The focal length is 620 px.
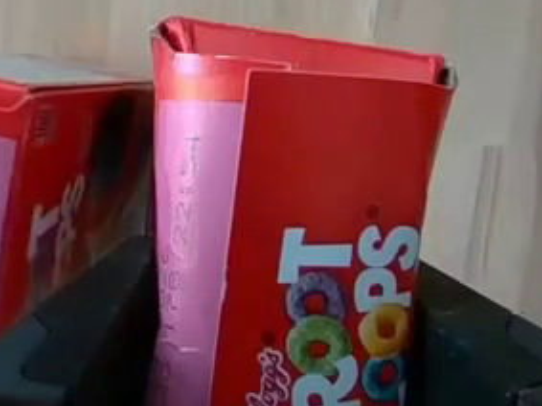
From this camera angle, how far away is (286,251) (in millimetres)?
73

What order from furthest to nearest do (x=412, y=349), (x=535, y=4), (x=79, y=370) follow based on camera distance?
(x=535, y=4) > (x=412, y=349) > (x=79, y=370)

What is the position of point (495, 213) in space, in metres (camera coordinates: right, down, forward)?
(0.123, 0.005, 0.361)

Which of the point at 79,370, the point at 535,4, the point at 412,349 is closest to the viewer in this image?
the point at 79,370

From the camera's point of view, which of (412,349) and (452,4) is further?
(452,4)

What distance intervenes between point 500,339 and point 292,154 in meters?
0.031

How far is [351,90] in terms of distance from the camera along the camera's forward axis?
71 mm

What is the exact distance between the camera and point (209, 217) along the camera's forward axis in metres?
0.072

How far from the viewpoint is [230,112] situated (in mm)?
70

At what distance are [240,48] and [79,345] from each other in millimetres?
44

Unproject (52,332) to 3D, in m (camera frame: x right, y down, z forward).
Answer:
(-0.024, 0.014, 0.068)

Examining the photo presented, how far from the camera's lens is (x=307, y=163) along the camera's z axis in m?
0.072

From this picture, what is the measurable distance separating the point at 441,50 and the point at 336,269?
0.297 m

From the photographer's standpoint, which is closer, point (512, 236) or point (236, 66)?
point (236, 66)

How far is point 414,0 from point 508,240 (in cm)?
14.3

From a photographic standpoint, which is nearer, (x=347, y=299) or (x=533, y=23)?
(x=347, y=299)

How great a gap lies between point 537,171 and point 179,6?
0.776ft

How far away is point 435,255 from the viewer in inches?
14.50

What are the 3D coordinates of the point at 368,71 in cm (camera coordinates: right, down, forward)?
(1.3, -1.7, 8.2)

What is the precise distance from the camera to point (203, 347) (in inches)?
2.95

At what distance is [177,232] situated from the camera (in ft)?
0.245

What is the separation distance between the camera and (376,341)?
0.257 ft

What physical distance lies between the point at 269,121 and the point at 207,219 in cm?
1.3
